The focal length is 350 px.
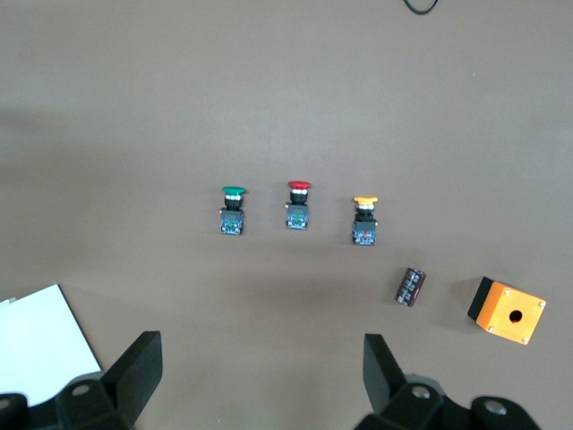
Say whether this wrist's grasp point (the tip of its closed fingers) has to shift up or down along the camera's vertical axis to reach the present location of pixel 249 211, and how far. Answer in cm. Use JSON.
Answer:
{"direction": "up", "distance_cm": 6.8}

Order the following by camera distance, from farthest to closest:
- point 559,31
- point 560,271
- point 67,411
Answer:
point 560,271
point 559,31
point 67,411

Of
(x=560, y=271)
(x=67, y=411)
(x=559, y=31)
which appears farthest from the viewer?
(x=560, y=271)

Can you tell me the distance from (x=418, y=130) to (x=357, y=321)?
34.7 cm

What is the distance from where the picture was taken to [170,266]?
618 mm

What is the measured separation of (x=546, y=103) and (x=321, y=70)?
374 mm

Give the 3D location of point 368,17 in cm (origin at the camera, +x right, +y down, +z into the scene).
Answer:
(12.9, -32.2, 55.6)

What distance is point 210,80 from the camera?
0.575m

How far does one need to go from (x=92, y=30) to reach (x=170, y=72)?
0.478ft

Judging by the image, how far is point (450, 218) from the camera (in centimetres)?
59.3

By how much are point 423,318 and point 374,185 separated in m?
0.255

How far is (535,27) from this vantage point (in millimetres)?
551

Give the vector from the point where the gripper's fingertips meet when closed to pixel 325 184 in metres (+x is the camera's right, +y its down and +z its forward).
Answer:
(0.073, -0.115, 0.428)

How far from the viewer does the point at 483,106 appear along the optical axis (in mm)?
568

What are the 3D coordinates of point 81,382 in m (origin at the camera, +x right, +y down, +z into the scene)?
(-0.068, 0.054, 0.113)

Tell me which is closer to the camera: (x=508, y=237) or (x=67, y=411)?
(x=67, y=411)

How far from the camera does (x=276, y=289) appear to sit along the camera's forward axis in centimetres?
61.8

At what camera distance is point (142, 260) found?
61.8 centimetres

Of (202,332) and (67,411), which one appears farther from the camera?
(202,332)

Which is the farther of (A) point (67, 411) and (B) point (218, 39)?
(B) point (218, 39)

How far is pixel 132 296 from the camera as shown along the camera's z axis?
627 mm

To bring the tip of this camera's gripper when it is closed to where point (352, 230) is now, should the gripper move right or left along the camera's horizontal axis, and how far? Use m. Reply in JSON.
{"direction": "right", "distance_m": 0.121}

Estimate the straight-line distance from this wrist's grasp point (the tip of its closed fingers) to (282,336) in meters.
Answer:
0.491

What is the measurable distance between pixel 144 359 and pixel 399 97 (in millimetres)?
559

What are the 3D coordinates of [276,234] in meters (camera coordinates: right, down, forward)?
(-0.022, 0.031, 0.606)

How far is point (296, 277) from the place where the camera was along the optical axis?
614 millimetres

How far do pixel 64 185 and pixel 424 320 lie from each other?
0.681 meters
